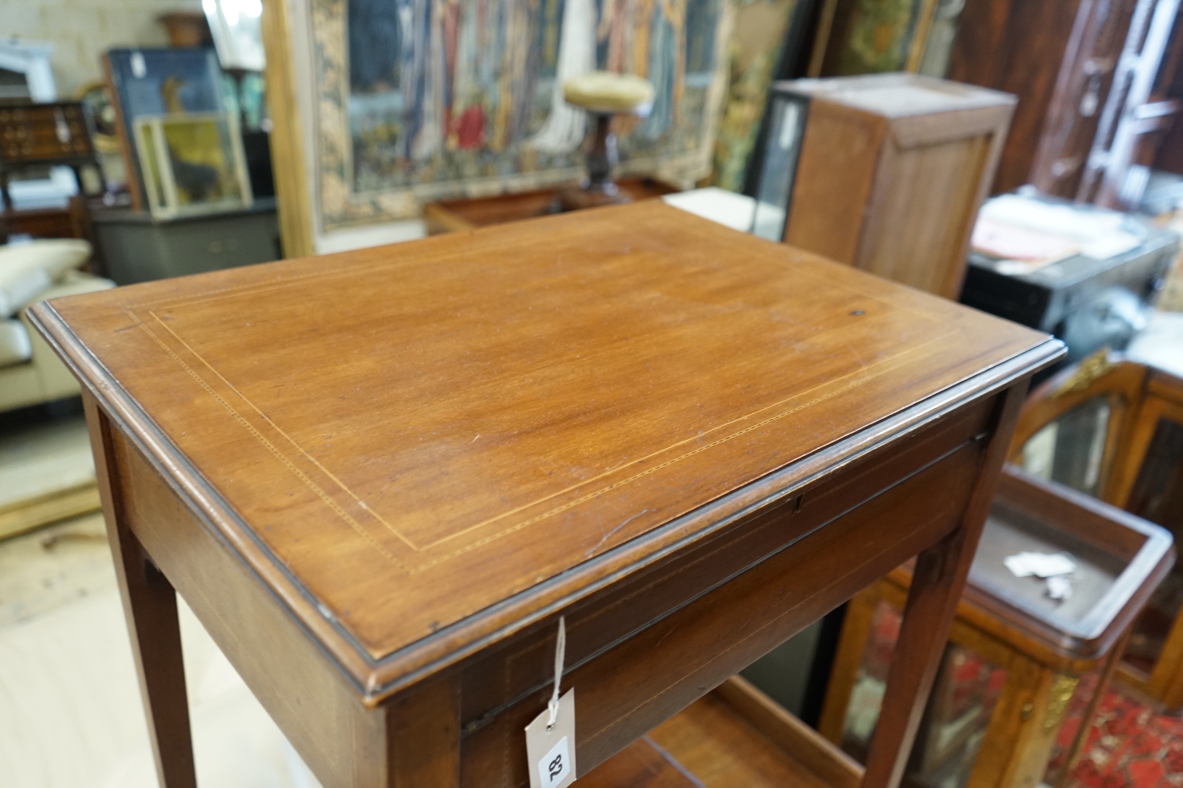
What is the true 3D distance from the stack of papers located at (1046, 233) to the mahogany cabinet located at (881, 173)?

3.6 feet.

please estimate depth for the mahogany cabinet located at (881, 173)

7.2 feet.

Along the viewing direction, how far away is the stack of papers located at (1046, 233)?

10.2 feet.

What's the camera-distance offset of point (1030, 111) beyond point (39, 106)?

4.7 feet.

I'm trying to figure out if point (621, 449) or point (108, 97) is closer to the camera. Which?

Point (621, 449).

